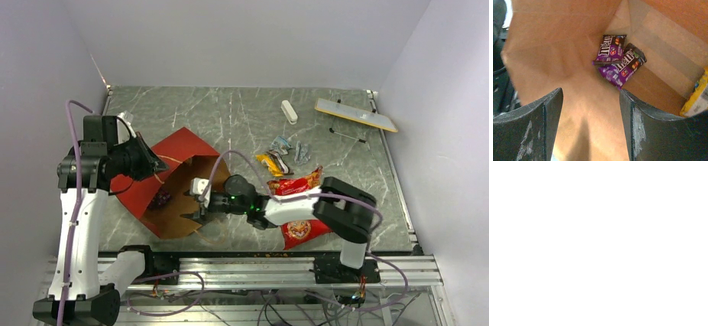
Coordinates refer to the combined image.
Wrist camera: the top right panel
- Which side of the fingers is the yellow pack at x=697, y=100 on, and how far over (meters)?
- right: 0.195 meters
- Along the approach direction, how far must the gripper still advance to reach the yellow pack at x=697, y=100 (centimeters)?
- roughly 4.8 centimeters
